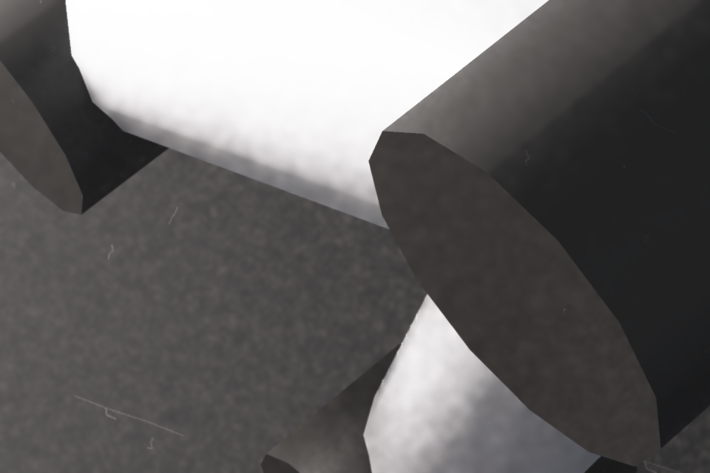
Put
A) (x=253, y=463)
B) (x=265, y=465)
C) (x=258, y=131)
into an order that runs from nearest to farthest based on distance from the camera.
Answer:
(x=258, y=131) < (x=265, y=465) < (x=253, y=463)

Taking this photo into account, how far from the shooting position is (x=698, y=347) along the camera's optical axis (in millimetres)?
428

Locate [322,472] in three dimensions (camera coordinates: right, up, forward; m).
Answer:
(-0.010, -0.076, 0.712)

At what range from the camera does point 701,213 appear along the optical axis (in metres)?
0.423

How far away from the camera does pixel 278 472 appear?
0.741m

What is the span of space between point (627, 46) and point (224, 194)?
0.531 m

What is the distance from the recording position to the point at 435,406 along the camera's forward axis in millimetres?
601

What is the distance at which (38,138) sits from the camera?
0.656 m

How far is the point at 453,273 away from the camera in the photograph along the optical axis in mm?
472

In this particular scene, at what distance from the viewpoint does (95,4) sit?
624 mm

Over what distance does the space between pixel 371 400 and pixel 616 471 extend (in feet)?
0.285

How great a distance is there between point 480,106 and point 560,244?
0.037m

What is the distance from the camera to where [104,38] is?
0.619m

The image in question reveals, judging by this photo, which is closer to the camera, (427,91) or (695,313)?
(695,313)

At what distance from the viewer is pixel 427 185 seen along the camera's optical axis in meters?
0.450

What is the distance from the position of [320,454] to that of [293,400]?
0.192 meters

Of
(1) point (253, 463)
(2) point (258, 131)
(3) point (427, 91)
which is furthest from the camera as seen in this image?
(1) point (253, 463)

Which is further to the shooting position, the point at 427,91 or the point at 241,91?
the point at 241,91

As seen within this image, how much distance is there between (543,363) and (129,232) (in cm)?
50.1

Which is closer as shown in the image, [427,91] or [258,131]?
[427,91]

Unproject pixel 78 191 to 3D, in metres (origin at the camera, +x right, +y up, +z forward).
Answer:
(-0.082, 0.013, 0.658)

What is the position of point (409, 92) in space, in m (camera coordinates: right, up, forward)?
(0.012, 0.032, 0.493)

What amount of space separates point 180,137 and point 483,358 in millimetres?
145
